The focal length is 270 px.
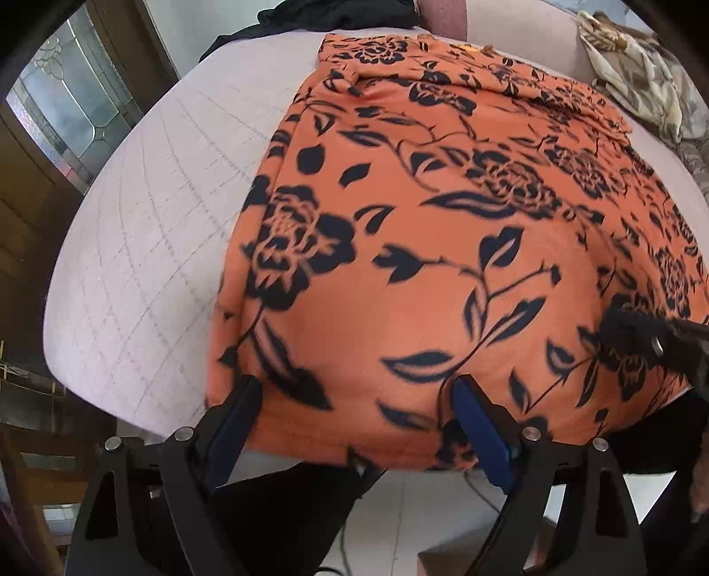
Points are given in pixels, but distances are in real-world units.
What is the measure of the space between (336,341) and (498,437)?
8.0 centimetres

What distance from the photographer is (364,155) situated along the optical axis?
0.517 ft

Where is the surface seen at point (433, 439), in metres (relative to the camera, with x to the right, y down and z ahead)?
(0.037, 0.062, 0.111)

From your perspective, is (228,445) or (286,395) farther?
(286,395)

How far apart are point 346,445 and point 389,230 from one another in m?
0.109

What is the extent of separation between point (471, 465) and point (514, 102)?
1.091 feet

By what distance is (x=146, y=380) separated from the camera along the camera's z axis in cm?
13.2

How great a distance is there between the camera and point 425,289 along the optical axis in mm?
126

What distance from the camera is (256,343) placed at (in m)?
0.126

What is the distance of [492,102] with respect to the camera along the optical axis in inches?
7.43

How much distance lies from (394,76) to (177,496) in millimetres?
333

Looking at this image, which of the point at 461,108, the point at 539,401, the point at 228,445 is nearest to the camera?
the point at 228,445

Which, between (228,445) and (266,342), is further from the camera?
(266,342)

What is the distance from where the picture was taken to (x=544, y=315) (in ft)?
0.374

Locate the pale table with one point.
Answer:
(146, 231)

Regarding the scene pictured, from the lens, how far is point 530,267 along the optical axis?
0.403 feet

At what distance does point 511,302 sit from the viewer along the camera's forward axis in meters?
0.119

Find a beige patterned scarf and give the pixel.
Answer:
[638, 75]

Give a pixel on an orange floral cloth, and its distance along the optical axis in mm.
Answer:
(443,247), 132 mm

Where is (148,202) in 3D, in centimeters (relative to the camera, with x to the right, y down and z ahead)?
(-18.3, -9.1, 18.1)
